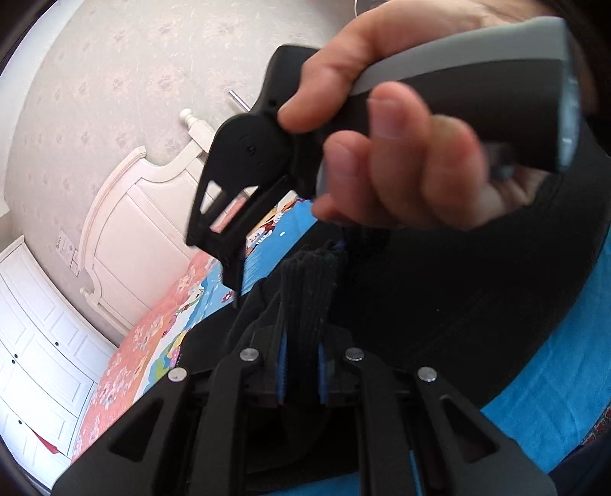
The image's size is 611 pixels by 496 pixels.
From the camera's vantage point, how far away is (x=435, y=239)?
6.40 inches

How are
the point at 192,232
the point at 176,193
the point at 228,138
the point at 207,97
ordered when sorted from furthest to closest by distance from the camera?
the point at 176,193 → the point at 207,97 → the point at 192,232 → the point at 228,138

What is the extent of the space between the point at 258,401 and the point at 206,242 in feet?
0.375

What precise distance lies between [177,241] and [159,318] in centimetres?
38.5

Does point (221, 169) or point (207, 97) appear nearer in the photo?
point (221, 169)

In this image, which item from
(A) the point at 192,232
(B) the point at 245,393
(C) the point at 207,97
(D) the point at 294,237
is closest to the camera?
(B) the point at 245,393

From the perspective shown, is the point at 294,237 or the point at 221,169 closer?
the point at 221,169

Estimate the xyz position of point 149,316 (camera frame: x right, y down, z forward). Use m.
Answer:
(-0.848, 0.358, 1.058)

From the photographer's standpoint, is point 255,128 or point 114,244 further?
point 114,244

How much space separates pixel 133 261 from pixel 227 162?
132.5cm

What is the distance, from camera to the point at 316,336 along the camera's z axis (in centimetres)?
8.8

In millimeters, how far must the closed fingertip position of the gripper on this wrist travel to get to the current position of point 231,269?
69

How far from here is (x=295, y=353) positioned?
0.089 m

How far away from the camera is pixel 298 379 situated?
0.300ft

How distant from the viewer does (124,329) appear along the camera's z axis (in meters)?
1.320

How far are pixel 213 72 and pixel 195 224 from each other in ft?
3.251

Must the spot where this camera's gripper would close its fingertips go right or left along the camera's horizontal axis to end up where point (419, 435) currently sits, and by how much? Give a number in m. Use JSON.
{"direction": "right", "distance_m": 0.034}

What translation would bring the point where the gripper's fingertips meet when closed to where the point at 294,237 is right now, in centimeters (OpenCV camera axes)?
(-1.5, -5.7, 26.2)

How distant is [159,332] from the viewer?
628 millimetres

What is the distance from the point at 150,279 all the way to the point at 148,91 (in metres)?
0.997

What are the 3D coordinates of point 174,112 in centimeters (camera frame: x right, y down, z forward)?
(-57.1, -60.8, 78.9)

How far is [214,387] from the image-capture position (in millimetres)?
57

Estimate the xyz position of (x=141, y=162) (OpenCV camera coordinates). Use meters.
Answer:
(-0.741, -0.405, 0.833)

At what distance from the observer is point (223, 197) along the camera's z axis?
12.8 cm

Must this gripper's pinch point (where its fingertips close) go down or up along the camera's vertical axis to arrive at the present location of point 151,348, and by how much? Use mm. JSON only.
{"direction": "down", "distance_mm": 261}

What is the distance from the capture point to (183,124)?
0.820 metres

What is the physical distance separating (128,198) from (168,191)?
0.831 feet
